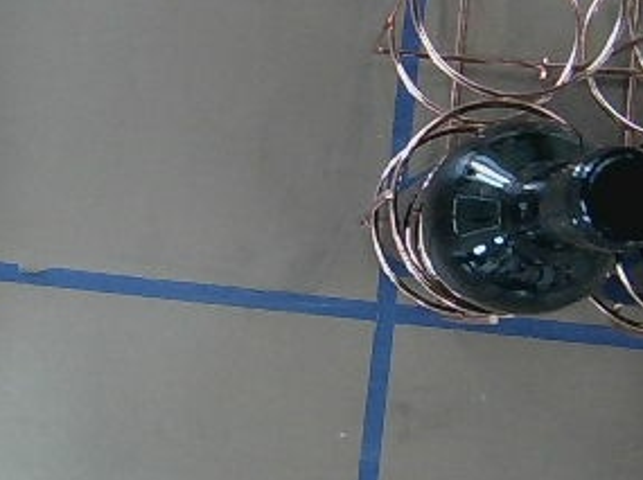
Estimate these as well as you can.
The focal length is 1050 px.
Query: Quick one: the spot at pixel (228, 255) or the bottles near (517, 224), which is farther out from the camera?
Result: The spot at pixel (228, 255).
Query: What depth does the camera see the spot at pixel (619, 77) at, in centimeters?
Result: 56 cm.
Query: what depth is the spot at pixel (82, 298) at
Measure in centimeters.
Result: 53 cm.
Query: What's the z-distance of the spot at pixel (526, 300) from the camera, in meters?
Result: 0.38 m.
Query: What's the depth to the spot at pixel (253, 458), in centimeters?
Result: 53 cm.
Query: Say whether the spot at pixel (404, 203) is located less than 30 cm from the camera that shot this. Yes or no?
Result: No.
